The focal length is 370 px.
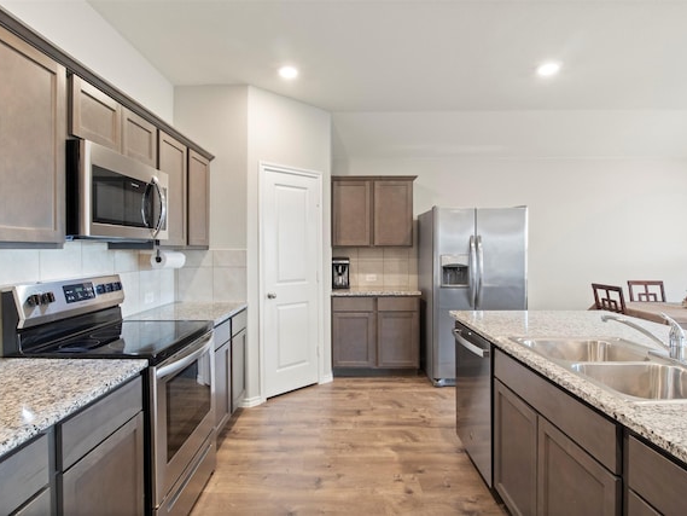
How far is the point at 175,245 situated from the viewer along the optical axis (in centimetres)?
254

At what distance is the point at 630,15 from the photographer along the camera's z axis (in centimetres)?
228

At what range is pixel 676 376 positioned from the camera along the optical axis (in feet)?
4.45

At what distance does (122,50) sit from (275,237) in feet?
5.64

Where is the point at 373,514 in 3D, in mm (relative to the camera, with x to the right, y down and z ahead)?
(150, 1289, 1858)

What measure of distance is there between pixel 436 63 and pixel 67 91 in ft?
7.93

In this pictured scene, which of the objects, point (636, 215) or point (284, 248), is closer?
point (284, 248)

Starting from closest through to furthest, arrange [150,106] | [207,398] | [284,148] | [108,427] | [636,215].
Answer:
[108,427], [207,398], [150,106], [284,148], [636,215]

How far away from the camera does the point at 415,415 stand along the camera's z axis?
117 inches

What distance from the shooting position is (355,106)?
3.64 m

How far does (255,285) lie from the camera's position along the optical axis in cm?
313

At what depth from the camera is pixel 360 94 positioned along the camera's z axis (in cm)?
336

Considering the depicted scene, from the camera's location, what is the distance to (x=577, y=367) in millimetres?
1429

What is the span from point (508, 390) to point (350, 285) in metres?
2.93

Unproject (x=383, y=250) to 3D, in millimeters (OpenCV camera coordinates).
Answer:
(490, -90, 4584)

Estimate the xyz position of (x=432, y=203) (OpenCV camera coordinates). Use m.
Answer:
(1.14, -0.70, 4.74)

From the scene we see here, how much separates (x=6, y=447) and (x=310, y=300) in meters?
2.76

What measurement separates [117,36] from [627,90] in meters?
4.16

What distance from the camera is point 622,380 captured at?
1.46 metres

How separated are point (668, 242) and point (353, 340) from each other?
4425mm

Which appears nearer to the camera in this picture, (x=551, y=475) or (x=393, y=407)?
(x=551, y=475)

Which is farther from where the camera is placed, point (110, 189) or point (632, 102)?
point (632, 102)

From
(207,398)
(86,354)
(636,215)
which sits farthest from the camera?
(636,215)
